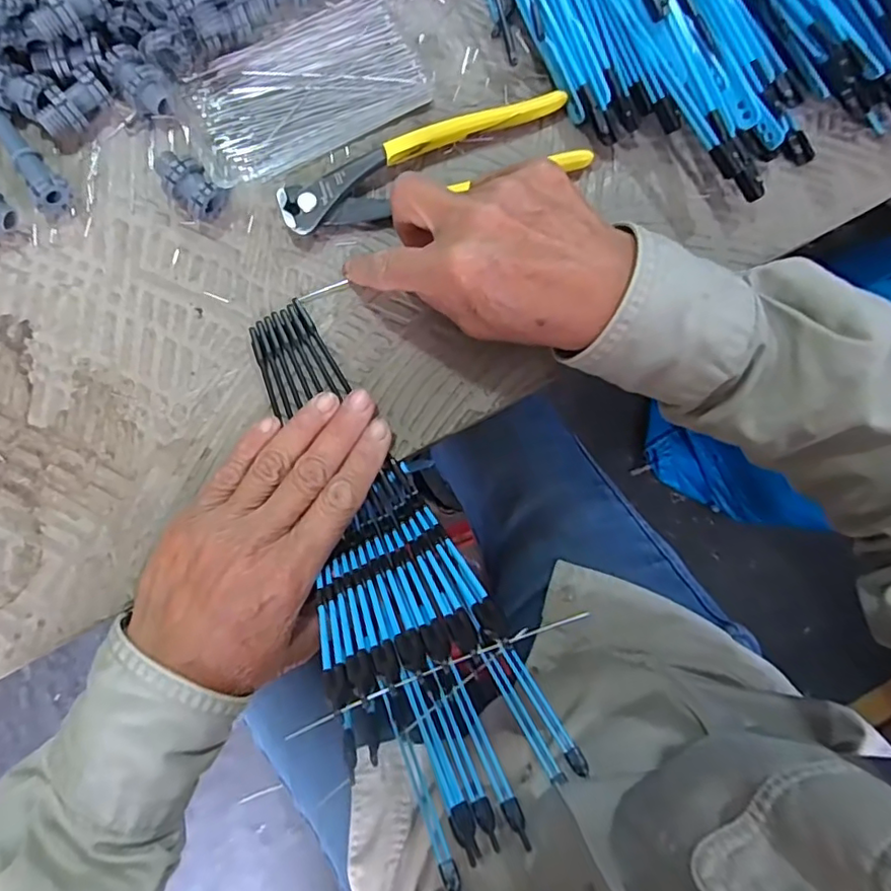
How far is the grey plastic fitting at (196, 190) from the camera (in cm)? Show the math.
Edges: (157, 155), (220, 213)
Physical span across the view: about 4.5 cm
Span in pixels = sqrt((220 - 157)^2 + (213 - 155)^2) = 86 px
Focal length: about 580 px
Distance from the camera = focal length * physical span / span in pixels = 580 * 4.5 / 86 = 30.3 cm
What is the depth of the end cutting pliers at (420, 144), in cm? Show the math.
Edges: (286, 225), (567, 98)
Physical span across the view: about 16.6 cm
Span in pixels = sqrt((567 - 286)^2 + (225 - 98)^2) = 308 px
Distance from the camera = focal length * physical span / span in pixels = 580 * 16.6 / 308 = 31.3 cm
